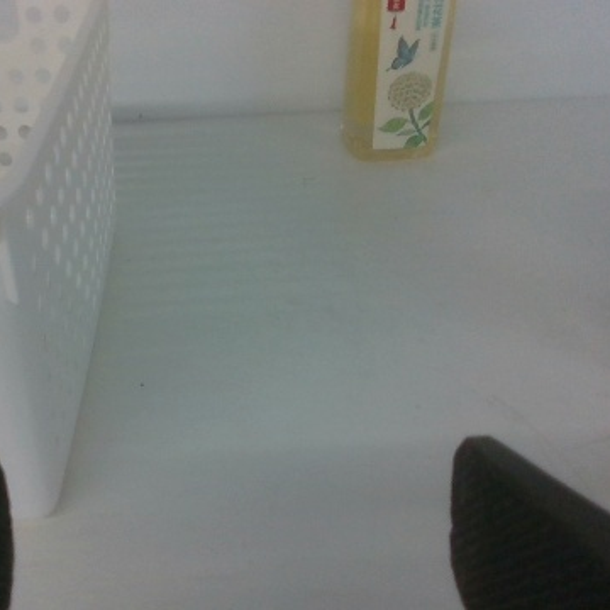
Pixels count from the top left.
Using clock directions with 12 straight ahead, is the yellow bottle at (x=402, y=27) nearer 3 o'clock or 9 o'clock for someone behind the camera facing the same way?
3 o'clock
Which side edge, left or right, would the yellow bottle at (x=402, y=27) leave the frame through if it took the shortest horizontal path out?
Right
